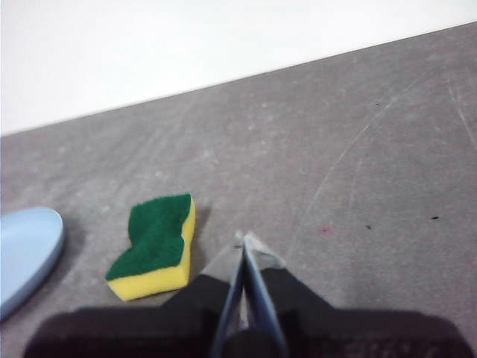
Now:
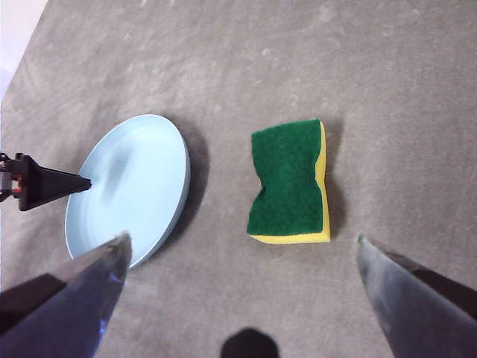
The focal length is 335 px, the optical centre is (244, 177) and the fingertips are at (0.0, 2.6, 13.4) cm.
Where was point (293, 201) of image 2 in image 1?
[157, 244]
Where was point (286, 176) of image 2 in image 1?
[155, 228]
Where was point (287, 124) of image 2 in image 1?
[163, 197]
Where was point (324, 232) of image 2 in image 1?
[182, 267]
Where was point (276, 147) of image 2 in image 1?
[151, 211]
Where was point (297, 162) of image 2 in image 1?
[167, 220]
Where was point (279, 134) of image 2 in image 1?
[156, 203]
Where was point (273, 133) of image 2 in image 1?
[151, 203]
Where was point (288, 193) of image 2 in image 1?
[155, 240]
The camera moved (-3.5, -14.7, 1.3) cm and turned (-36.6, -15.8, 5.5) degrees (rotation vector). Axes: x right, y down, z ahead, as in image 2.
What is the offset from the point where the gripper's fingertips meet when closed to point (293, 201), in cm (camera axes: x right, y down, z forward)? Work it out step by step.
Same point in image 1: (157, 244)
Lens distortion: small
Without the rotation = (157, 244) rotated by (36.6, 15.8, -5.5) degrees = (247, 23)
Parallax in y = 23 - 201 = -178 px
Pixels from centre = 23 - 177 = -154 px
Depth = (focal length * move down - pixels from centre * move ahead) / parallax = (335 * (-14.7) - (-154) * 1.3) / (-178) = (-4924.5 - (-200.2)) / (-178) = -4724.3 / (-178) = 26.5 cm
Right of the camera = (x - centre x) * depth / focal length = (293 - 244) * 26.5 / 335 = 3.9 cm
Down from the camera = (y - centre y) * depth / focal length = (201 - 177) * 26.5 / 335 = 1.9 cm
Offset = (right, down, depth) - fingertips = (3.9, 1.9, 26.5) - (0.0, 2.6, 13.4) = (3.9, -0.7, 13.1) cm
Would closing now pinch that exact spot? no
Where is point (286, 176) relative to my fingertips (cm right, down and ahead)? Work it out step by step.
Same point in image 1: (155, 228)
Lens distortion: small
Without the rotation = (155, 228) rotated by (36.6, 15.8, -5.5) degrees = (242, 5)
Parallax in y = 5 - 176 = -171 px
Pixels from centre = 5 - 177 = -172 px
Depth = (focal length * move down - pixels from centre * move ahead) / parallax = (335 * (-14.7) - (-172) * 1.3) / (-171) = (-4924.5 - (-223.6)) / (-171) = -4700.9 / (-171) = 27.5 cm
Right of the camera = (x - centre x) * depth / focal length = (286 - 244) * 27.5 / 335 = 3.4 cm
Down from the camera = (y - centre y) * depth / focal length = (176 - 177) * 27.5 / 335 = -0.1 cm
Offset = (right, down, depth) - fingertips = (3.4, -0.1, 27.5) - (0.0, 2.6, 13.4) = (3.4, -2.7, 14.1) cm
Would closing now pinch that exact spot? no
